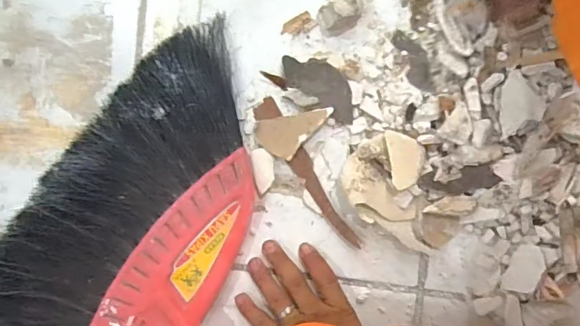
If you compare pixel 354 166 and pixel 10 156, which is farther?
pixel 10 156

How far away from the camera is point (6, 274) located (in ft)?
1.472

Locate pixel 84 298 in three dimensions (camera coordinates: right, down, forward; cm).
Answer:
(-18.8, 12.5, 44.2)

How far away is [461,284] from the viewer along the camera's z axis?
427mm

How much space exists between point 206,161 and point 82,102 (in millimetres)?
155

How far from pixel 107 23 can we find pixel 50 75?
0.080m

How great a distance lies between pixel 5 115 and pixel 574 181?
56.1 cm

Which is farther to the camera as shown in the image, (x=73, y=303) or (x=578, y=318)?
(x=73, y=303)

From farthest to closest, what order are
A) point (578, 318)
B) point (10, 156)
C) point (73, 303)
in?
1. point (10, 156)
2. point (73, 303)
3. point (578, 318)

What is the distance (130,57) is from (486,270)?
0.405 metres

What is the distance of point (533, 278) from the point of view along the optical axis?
405 mm

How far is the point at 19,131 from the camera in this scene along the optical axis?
0.514 metres

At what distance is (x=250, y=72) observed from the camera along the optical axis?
0.472 m

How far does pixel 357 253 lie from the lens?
0.444 m

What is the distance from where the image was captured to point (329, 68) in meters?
0.448

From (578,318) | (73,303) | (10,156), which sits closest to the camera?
(578,318)

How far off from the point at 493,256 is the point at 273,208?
208 mm

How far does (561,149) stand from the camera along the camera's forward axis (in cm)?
40.4

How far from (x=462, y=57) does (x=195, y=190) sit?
270 millimetres

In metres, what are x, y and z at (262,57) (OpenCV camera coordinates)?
(-0.026, -0.103, 0.472)

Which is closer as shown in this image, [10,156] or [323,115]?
[323,115]

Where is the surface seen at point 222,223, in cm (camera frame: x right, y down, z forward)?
(-6.3, 5.7, 44.9)

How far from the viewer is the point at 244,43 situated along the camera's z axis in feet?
1.557
